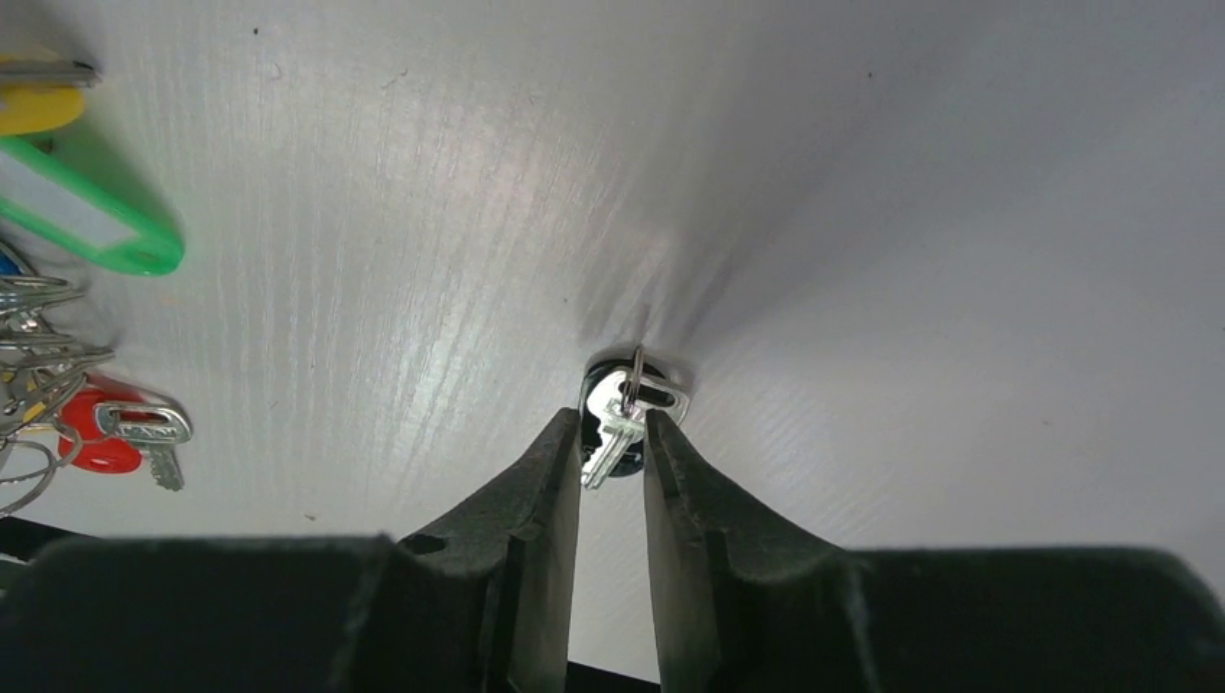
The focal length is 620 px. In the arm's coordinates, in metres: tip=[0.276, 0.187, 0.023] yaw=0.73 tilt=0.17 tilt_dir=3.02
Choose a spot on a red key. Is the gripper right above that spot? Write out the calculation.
Red key: at (109, 455)
Spot straight below the gripper: (615, 386)
Offset right in the picture ≈ -0.167 m
Offset up in the picture ≈ -0.050 m
Picture right, in the arm's axes = (cos(yaw), sin(yaw)) = (cos(0.73), sin(0.73)) = (0.745, 0.667)
Picture up, in the arm's axes = (-sin(yaw), cos(yaw)) = (-0.667, 0.745)
Move = offset right × picture right + offset up × picture up = -0.167 × (0.745, 0.667) + (-0.050) × (-0.667, 0.745) = (-0.091, -0.149) m
New position = tip + move = (0.276, 0.187) + (-0.091, -0.149) = (0.185, 0.038) m
Length of the move = √((-0.091)² + (-0.149)²) = 0.175 m
Lined up (within 0.02 m)? 0.175 ≥ 0.02, so no
